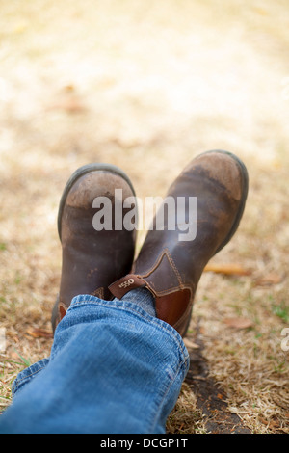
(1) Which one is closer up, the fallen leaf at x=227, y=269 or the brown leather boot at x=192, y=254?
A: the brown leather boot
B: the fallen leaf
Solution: A
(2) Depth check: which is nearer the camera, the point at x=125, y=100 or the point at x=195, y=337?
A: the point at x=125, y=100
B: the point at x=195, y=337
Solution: B
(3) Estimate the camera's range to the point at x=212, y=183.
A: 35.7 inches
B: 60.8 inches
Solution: A
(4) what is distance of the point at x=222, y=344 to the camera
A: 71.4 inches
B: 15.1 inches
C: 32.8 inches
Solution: C
